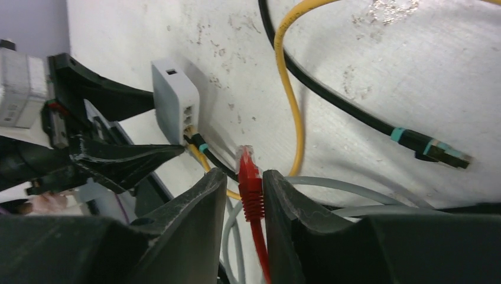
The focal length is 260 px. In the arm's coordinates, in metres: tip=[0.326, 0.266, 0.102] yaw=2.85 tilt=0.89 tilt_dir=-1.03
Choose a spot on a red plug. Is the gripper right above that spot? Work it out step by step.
Red plug: pixel (249, 178)
Where the gripper would land: (318, 138)
Gap right in the picture ~ 0.011 m (as if seen from straight overhead; perspective puts the point's pixel left of the landing spot)
Gap up in the picture ~ 0.002 m
Picture right, in the arm's axes = (cos(yaw), sin(yaw)) = (cos(2.85), sin(2.85)) = (-0.958, 0.287)
Picture up, in the arm's axes = (-sin(yaw), cos(yaw)) = (-0.287, -0.958)
Move = gap right * picture right + gap up * picture up = 0.011 * (-0.958, 0.287) + 0.002 * (-0.287, -0.958) = (-0.011, 0.001) m
Goal = tip + move = (0.326, 0.266) + (-0.011, 0.001) = (0.315, 0.267) m
Length of the move = sqrt((-0.011)**2 + 0.001**2) = 0.011 m
Lined up (within 0.02 m)? 0.011 < 0.02, so yes
